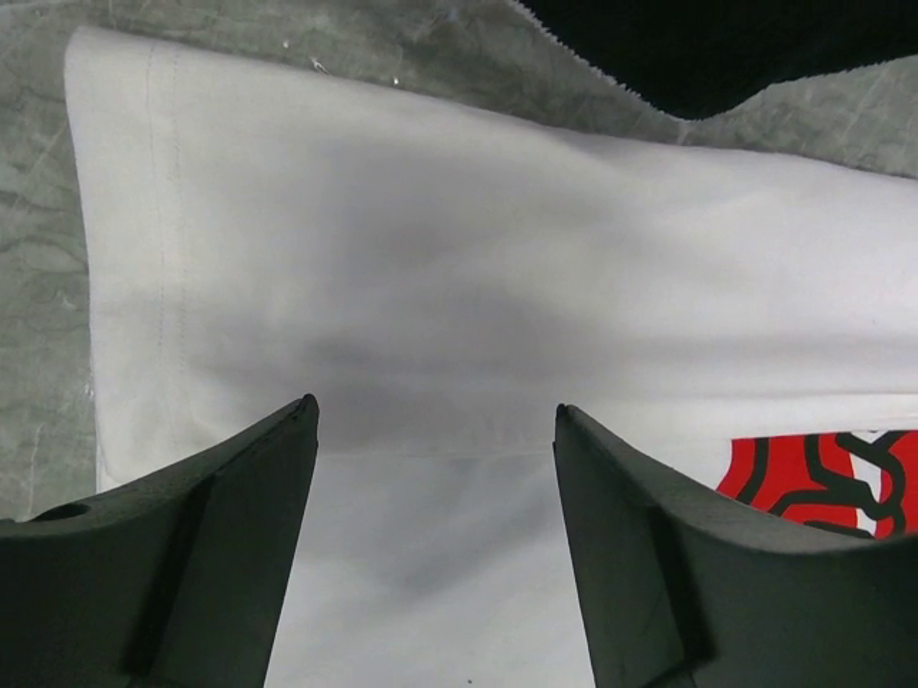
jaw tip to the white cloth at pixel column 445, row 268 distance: 5.4 centimeters
